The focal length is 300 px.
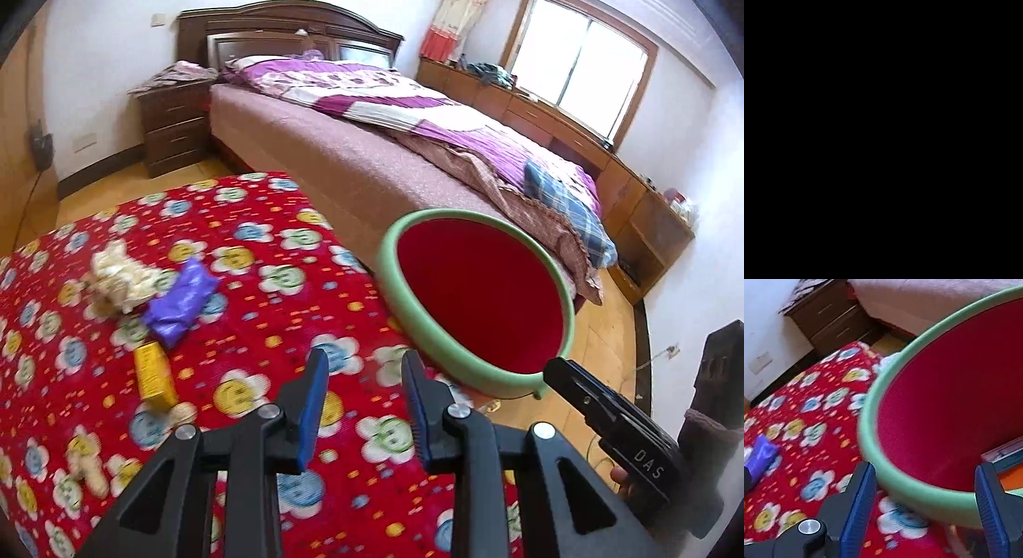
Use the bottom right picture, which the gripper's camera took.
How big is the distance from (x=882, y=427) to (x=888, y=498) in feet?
0.234

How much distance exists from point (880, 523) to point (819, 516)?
11.5cm

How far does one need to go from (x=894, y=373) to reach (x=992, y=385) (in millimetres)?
128

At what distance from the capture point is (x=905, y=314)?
4.042 ft

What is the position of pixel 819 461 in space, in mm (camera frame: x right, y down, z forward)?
(-64, 42, 290)

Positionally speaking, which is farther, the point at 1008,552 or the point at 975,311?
the point at 975,311

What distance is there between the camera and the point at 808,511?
0.246 m

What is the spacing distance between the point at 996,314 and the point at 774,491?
0.308 m

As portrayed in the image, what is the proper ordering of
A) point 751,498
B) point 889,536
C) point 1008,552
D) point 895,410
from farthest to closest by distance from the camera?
point 751,498, point 895,410, point 889,536, point 1008,552

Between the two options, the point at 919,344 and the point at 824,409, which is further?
the point at 824,409

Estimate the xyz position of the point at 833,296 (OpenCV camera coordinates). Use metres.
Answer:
(-0.324, -0.731, 1.691)

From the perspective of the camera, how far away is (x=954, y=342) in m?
0.316

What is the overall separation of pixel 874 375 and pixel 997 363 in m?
0.160

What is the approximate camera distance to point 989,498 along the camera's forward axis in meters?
0.092

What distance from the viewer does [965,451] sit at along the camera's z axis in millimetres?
385

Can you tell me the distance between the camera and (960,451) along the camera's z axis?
0.381 meters

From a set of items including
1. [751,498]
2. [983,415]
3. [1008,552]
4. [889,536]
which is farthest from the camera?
[983,415]

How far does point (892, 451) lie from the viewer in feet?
0.822

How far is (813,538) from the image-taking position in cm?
7.7

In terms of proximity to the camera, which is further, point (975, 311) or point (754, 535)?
point (975, 311)

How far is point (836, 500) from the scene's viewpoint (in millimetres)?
97

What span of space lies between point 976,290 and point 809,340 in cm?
127.0

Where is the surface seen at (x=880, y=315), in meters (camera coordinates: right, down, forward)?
(-0.024, -0.560, 1.559)
